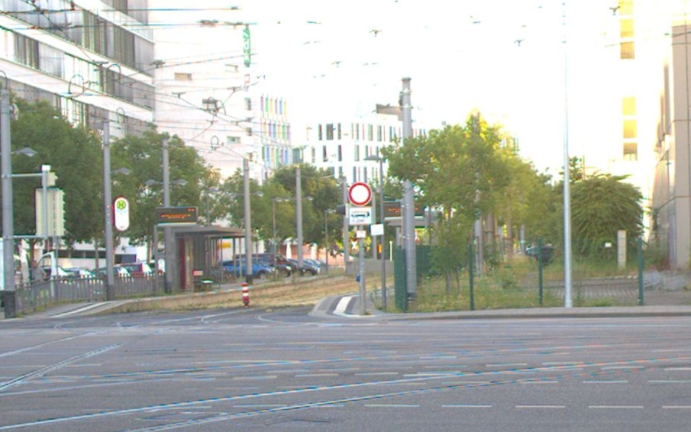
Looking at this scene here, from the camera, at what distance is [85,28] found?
44.7m

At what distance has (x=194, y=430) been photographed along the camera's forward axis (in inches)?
891

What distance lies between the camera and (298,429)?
22693 mm

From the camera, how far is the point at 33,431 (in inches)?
910
